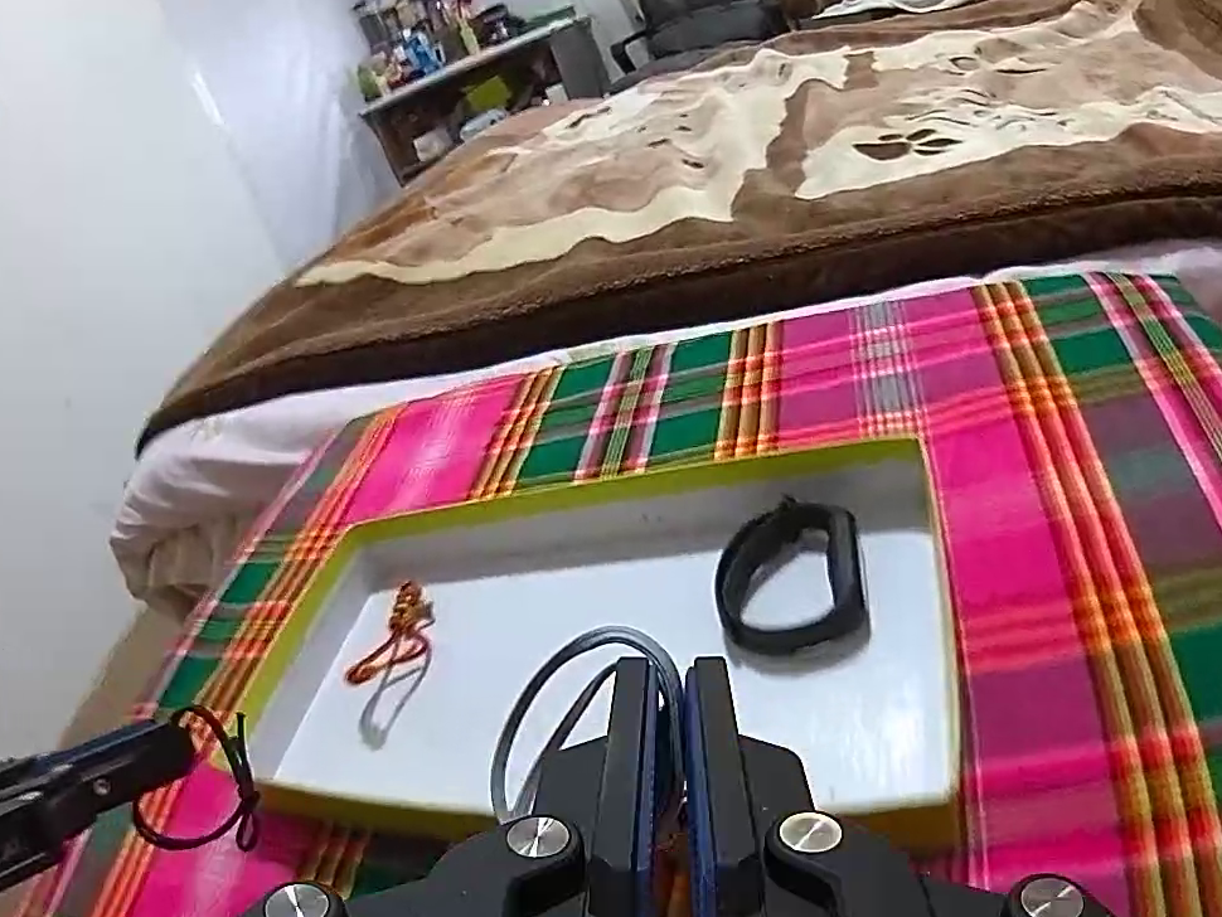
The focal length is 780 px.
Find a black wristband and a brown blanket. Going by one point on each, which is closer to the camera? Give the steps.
Black wristband: pixel (790, 520), depth: about 29.7 cm
Brown blanket: pixel (1147, 93), depth: about 76.8 cm
Depths: 29.7 < 76.8
Answer: black wristband
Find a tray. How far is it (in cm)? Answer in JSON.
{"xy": [524, 572], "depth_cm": 34.5}
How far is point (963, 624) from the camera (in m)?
0.25
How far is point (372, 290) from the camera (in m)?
0.87
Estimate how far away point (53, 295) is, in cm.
118.0
